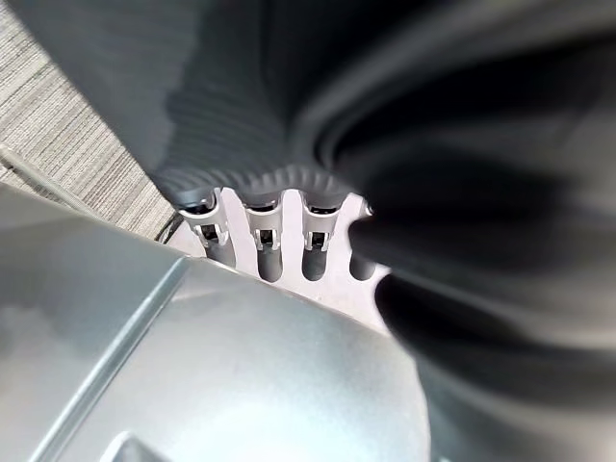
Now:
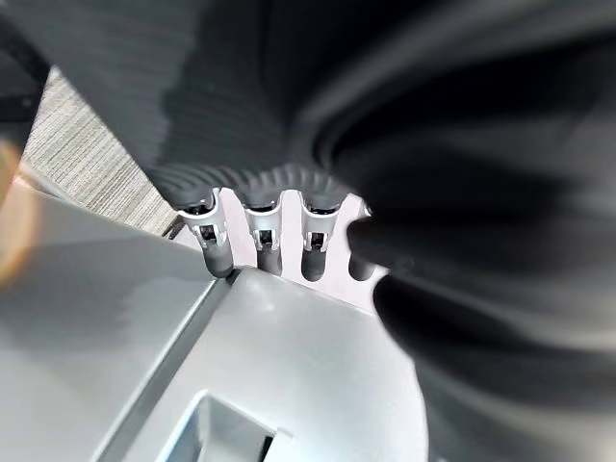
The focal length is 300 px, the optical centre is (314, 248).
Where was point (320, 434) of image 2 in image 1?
out of view
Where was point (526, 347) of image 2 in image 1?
on the gripper
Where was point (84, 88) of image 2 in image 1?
on the gripper
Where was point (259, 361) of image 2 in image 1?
[227, 391]
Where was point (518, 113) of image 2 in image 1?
on the gripper
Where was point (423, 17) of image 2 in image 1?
on the gripper
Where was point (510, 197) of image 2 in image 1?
on the gripper
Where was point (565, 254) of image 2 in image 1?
on the gripper
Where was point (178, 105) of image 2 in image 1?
on the gripper
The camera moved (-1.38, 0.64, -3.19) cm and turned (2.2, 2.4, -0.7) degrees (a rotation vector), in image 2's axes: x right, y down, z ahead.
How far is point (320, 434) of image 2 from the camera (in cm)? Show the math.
Same point in image 1: out of view, so can't triangulate
Depth ≈ 13.7 cm
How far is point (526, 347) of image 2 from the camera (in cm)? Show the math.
Same point in image 1: it moves with the camera, so can't triangulate
Depth ≈ 6.4 cm
